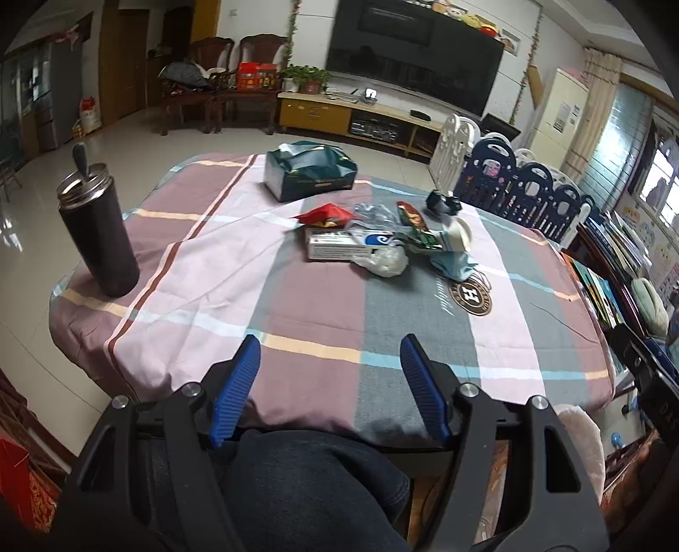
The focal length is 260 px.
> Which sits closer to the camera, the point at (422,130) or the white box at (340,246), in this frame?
the white box at (340,246)
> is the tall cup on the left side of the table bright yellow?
no, it's black
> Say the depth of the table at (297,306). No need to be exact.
around 29 cm
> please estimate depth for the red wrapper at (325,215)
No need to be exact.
around 35 cm
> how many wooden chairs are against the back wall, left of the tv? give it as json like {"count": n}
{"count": 2}
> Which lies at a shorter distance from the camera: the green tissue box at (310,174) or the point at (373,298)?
the point at (373,298)
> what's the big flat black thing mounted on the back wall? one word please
tv
